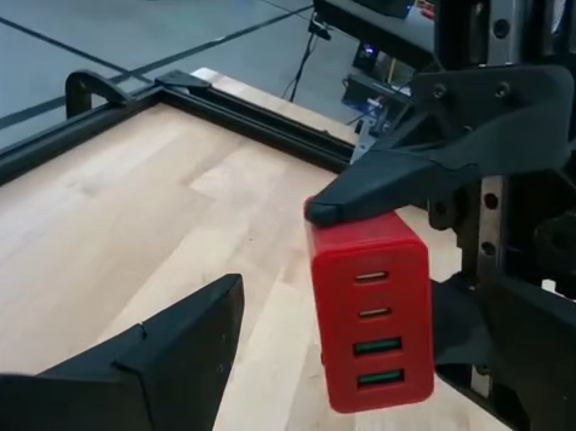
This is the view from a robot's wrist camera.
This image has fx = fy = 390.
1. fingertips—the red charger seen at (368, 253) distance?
2.2 cm
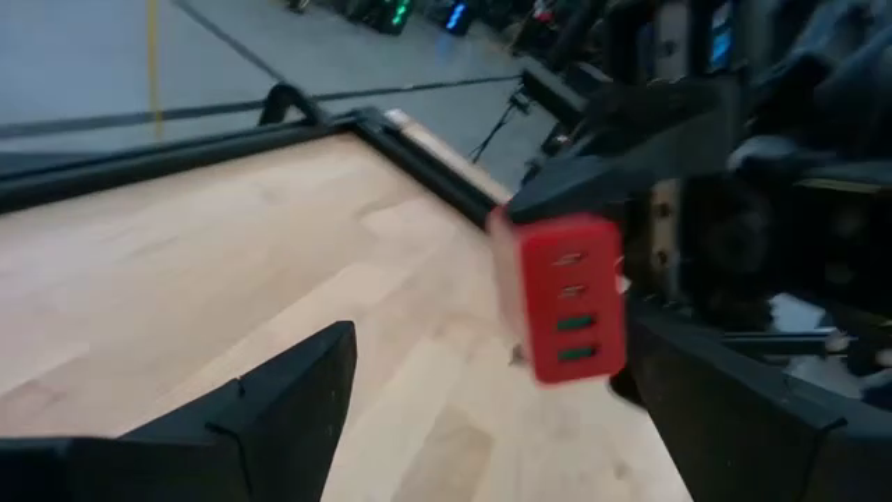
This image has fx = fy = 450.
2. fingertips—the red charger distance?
3.0 cm
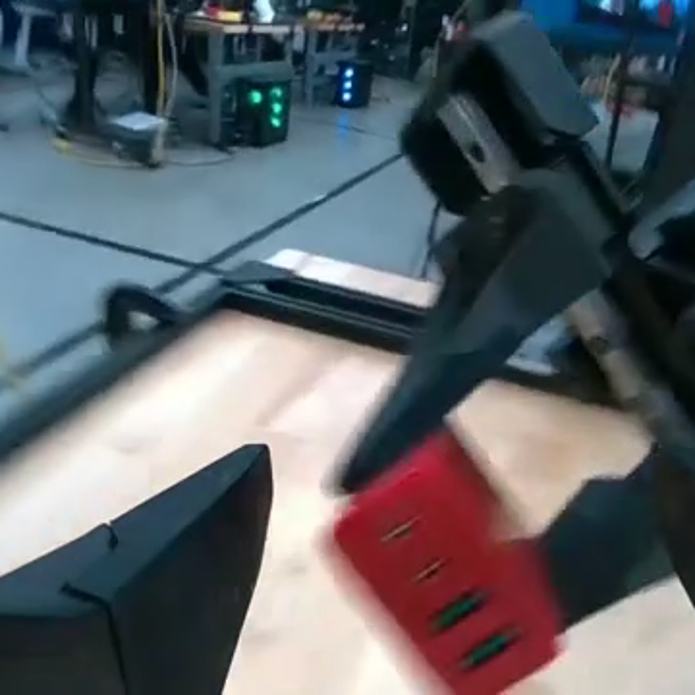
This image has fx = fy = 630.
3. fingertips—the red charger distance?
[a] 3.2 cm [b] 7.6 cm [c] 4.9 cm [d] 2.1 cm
d
